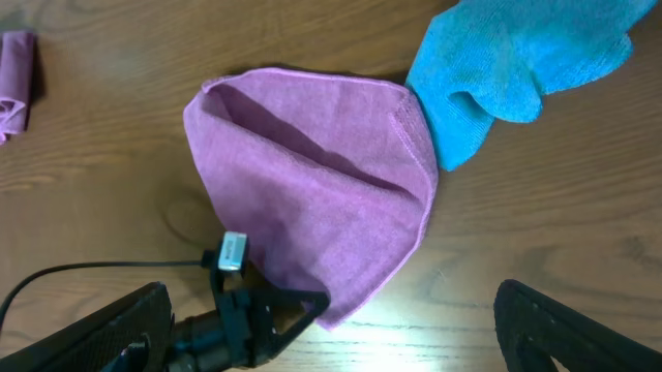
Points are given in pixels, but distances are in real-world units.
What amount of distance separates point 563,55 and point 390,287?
25.3 centimetres

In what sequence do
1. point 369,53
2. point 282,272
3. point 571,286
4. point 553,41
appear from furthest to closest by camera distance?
1. point 282,272
2. point 369,53
3. point 571,286
4. point 553,41

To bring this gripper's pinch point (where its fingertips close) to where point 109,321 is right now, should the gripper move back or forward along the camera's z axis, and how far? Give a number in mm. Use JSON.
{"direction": "back", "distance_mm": 25}

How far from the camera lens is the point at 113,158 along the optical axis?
1.547ft

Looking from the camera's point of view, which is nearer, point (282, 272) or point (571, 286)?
point (571, 286)

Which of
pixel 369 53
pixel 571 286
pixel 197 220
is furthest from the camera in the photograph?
pixel 197 220

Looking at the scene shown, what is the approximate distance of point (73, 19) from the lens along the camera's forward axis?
1.624 feet

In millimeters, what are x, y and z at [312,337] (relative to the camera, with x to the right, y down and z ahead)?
(-17, 169, 369)

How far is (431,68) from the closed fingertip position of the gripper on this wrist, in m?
0.219

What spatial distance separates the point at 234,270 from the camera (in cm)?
34.1

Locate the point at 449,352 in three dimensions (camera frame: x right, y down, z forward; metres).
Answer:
(0.116, 0.161, 0.319)

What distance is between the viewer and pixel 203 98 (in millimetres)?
368

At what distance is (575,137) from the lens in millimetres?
280

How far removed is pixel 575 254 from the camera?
11.09 inches

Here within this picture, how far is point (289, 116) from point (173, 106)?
0.170 m

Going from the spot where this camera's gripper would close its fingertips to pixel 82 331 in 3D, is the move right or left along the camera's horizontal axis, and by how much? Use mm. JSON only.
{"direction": "left", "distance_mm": 48}

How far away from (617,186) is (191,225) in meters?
0.439

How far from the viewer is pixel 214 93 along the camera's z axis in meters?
0.375

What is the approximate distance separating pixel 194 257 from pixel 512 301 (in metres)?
0.406

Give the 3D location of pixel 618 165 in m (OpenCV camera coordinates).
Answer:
(0.236, -0.015, 0.270)

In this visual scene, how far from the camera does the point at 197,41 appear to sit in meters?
0.416

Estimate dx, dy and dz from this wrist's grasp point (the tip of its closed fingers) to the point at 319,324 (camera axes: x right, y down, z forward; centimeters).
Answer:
(-0.9, 11.7, 26.6)

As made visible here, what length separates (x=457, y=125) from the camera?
0.869 ft

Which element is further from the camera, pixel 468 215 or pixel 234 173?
pixel 234 173

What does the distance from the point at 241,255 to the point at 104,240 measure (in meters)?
0.267

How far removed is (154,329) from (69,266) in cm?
55.3

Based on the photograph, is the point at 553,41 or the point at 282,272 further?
the point at 282,272
